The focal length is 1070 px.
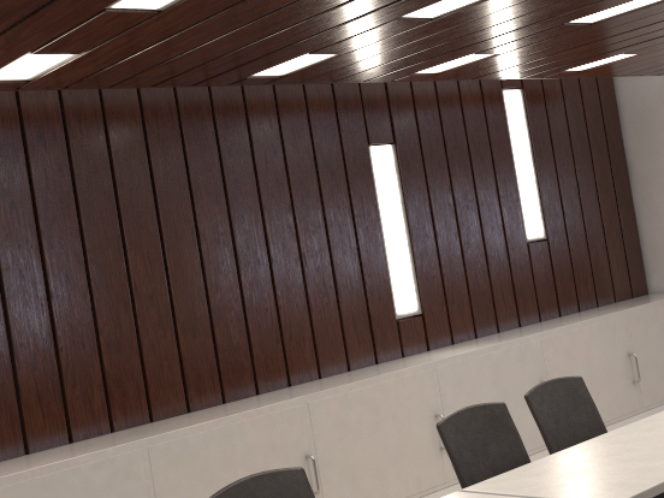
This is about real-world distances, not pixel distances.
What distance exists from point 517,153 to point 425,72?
5.66 feet

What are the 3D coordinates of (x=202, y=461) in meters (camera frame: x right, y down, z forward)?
(-0.60, 0.98, 4.95)

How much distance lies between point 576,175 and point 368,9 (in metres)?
4.09

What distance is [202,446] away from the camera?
495 centimetres

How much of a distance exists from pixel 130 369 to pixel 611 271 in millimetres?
4042

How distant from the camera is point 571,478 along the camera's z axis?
3305 millimetres

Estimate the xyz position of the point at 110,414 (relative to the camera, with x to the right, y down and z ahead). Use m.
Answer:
(-1.07, 0.80, 5.14)

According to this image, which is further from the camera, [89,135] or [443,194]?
[443,194]

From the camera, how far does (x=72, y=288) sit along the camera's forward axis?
5063mm

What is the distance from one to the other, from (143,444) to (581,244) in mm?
4013

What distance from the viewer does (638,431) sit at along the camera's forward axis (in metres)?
3.84

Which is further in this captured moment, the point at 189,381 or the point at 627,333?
the point at 627,333

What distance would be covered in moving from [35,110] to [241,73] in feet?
3.32

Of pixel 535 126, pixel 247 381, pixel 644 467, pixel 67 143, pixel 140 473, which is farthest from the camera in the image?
pixel 535 126

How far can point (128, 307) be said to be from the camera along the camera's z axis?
5245 millimetres

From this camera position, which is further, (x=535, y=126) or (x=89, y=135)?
(x=535, y=126)

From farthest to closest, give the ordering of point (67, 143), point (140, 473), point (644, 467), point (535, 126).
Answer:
1. point (535, 126)
2. point (67, 143)
3. point (140, 473)
4. point (644, 467)

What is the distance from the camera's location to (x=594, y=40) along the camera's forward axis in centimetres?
558

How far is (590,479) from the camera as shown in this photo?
10.7ft

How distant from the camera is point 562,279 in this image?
294 inches

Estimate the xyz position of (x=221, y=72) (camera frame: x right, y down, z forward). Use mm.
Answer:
(-500, -800, 4823)

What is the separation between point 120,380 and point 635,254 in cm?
444

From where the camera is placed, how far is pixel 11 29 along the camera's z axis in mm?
3438
